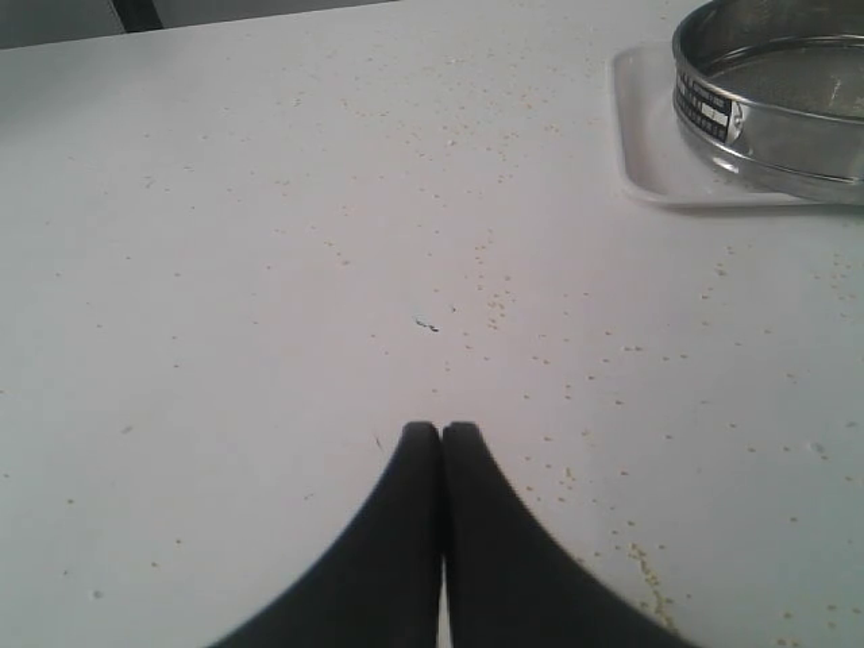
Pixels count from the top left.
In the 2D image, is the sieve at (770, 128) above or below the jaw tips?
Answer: above
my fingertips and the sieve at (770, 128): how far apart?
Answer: approx. 30.3 cm
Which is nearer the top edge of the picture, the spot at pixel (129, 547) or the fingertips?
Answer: the fingertips
